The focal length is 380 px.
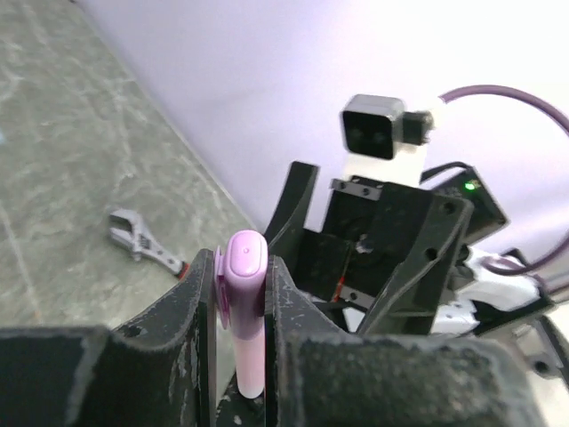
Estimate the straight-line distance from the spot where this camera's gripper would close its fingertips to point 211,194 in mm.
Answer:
600

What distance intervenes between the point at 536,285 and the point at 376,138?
375 millimetres

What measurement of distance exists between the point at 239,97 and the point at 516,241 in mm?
613

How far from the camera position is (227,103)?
766mm

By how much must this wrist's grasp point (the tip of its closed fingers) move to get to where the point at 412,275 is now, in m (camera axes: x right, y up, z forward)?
(0.089, -0.018, 0.079)

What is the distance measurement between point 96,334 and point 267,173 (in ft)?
2.541

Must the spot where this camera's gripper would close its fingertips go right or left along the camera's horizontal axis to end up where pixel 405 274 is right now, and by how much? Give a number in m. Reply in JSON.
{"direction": "right", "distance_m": 0.085}

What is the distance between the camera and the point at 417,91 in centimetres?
67.8

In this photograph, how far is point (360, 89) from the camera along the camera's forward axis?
0.698 meters

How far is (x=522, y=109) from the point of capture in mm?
674

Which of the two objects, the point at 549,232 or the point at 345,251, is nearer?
the point at 345,251

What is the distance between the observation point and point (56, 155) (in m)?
0.493

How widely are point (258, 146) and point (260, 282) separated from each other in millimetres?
686

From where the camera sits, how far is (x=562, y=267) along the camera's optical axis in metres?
0.757

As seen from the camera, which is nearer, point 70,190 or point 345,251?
point 345,251

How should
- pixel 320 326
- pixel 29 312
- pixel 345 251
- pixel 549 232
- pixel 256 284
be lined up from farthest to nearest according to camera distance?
pixel 549 232 → pixel 29 312 → pixel 345 251 → pixel 256 284 → pixel 320 326

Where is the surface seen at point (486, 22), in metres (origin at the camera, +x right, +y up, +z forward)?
(0.317, 0.300, 0.618)

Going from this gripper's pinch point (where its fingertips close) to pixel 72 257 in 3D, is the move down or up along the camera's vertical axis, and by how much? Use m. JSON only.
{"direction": "down", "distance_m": 0.033}

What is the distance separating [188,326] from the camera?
78mm

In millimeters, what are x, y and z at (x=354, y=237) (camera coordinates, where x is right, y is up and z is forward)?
(52, -19, 296)

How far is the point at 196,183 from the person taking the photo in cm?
71.6

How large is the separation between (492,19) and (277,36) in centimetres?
34.6

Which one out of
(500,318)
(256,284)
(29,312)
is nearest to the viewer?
(256,284)

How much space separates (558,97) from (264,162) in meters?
0.514

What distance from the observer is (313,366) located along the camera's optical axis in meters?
0.034

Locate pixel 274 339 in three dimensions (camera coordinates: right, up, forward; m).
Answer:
(-0.002, -0.023, 0.070)
